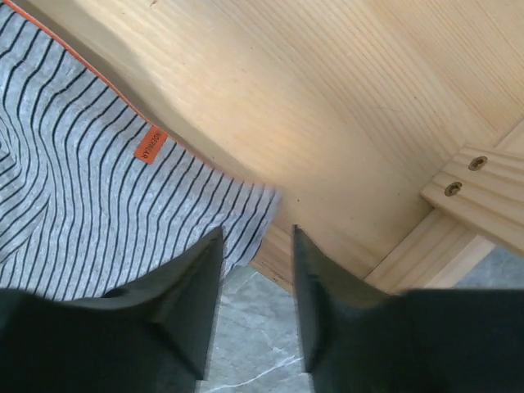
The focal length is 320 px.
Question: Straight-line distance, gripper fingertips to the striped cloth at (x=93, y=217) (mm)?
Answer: 137

